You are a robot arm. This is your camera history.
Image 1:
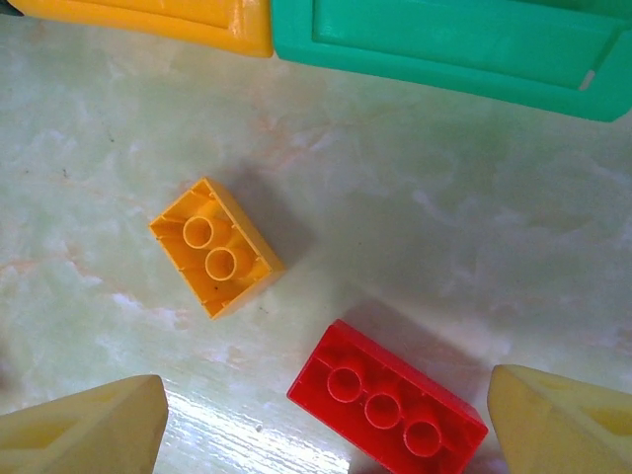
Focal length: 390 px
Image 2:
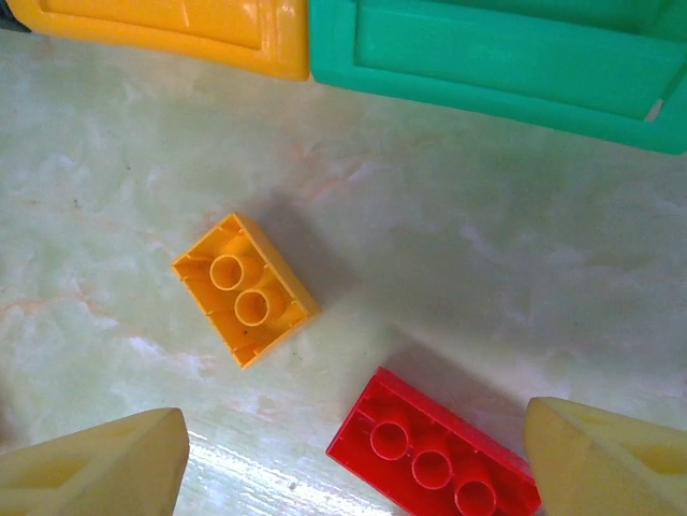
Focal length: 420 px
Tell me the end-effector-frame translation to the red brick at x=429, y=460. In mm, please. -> Right 26 millimetres, down 49 millimetres, forward 30 millimetres
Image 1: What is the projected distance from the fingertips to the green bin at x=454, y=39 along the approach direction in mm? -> About 68 millimetres
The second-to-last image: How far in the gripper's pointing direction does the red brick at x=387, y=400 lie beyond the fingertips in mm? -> About 34 millimetres
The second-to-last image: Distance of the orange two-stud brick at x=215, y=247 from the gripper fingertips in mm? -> About 83 millimetres
